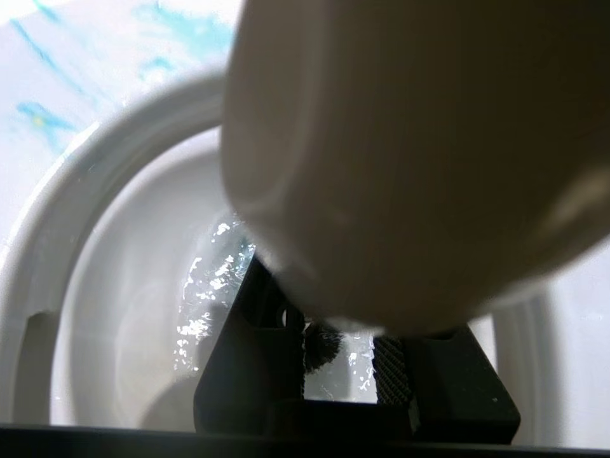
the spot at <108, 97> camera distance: 8.3 inches
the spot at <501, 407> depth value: 2.8 inches
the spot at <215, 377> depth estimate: 2.9 inches
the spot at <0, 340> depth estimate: 7.5 inches
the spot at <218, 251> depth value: 14.4 inches
